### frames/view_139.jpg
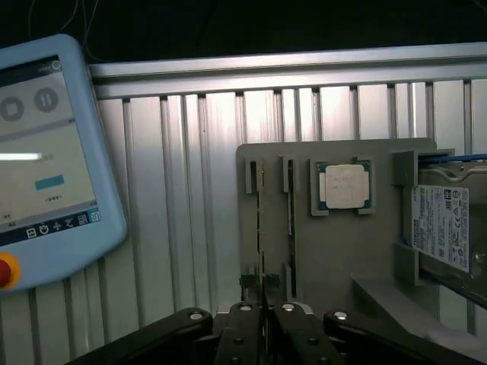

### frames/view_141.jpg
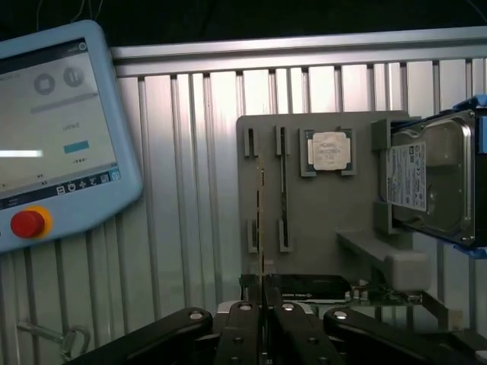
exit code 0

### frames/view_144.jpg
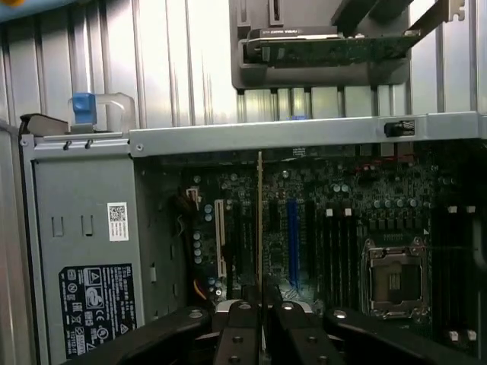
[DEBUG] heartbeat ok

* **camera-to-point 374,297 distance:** 13.5 inches.
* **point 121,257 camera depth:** 7.9 inches.
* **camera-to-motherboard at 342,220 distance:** 13.4 inches.
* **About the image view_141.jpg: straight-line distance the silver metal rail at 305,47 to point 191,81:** 5.7 inches.
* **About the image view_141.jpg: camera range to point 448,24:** 45.3 inches.
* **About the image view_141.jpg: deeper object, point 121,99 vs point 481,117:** Point 121,99.
